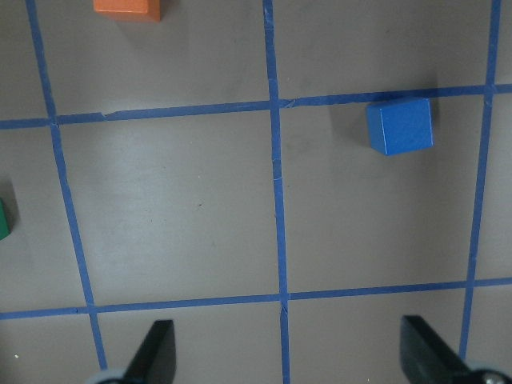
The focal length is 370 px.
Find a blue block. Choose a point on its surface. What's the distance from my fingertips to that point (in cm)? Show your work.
Where the fingertips would meet: at (285, 325), depth ≈ 16.0 cm
Blue block: at (398, 123), depth ≈ 36.6 cm
Forward = object depth - fingertip depth = 36.6 - 16.0 = 20.6 cm
Right of the fingertips ≈ 12.7 cm
Down from the fingertips ≈ -12.5 cm
Straight-line distance = √(forward² + right² + down²) = √(20.6² + 12.7² + (-12.5)²) = 27.2 cm
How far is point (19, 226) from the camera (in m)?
0.441
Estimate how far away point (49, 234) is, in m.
0.445
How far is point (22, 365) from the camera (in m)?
0.495
